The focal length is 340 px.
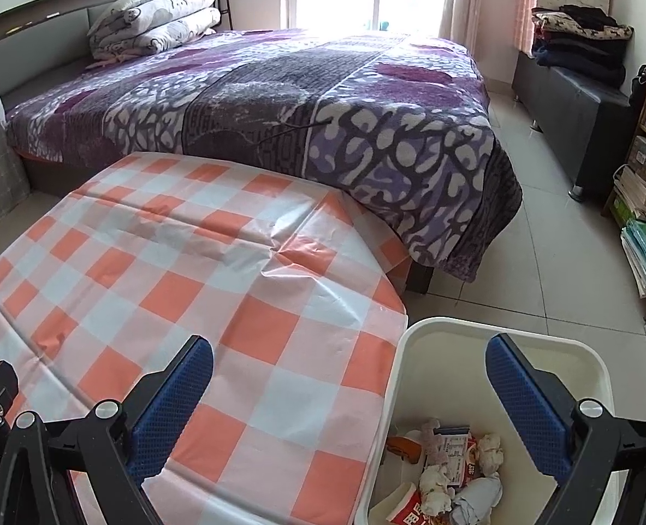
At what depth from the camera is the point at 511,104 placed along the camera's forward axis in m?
1.750

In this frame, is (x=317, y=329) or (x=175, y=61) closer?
(x=317, y=329)

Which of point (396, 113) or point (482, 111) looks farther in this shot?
point (482, 111)

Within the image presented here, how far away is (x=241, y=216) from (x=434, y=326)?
10.22 inches

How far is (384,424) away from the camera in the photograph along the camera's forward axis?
0.755 ft

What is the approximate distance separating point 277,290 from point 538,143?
60.76 inches

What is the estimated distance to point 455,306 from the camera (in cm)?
64.2

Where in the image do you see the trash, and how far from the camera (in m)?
(447, 482), 0.323 m

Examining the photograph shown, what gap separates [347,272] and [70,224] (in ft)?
1.421

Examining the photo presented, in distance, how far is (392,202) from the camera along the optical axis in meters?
0.479

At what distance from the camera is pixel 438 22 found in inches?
72.11

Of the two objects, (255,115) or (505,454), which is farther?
(255,115)

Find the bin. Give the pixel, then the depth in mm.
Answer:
(451, 381), 347 mm

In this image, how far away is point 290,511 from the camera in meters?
0.184

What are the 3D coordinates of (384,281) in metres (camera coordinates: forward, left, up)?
(0.379, -0.069, -0.022)

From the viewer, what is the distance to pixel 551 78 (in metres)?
1.066

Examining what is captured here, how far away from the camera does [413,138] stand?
1.477 ft

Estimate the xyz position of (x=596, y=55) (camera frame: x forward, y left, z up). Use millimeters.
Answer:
(956, -1272, 971)

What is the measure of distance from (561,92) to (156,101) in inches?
55.21
